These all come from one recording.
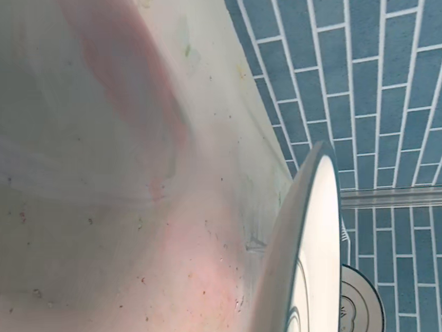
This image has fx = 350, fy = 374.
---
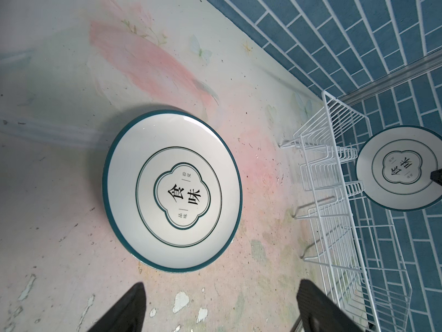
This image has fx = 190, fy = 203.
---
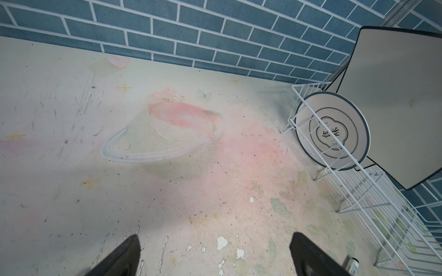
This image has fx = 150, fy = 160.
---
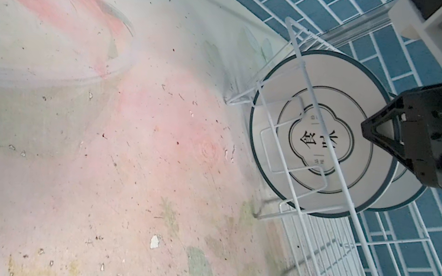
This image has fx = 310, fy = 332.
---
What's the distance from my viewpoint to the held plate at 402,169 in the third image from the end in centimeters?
Somewhere near 41.4 cm.

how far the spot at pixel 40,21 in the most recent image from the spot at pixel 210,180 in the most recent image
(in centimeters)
roughly 24.5 cm

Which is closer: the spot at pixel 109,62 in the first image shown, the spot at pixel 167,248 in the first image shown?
The spot at pixel 109,62 in the first image shown is closer to the camera.

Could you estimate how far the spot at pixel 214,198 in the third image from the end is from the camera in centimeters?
26.7 cm from the camera.

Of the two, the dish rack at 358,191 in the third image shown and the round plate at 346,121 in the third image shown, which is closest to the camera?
The closer one is the round plate.

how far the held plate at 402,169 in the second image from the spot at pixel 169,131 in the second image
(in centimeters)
50.4 cm or so.

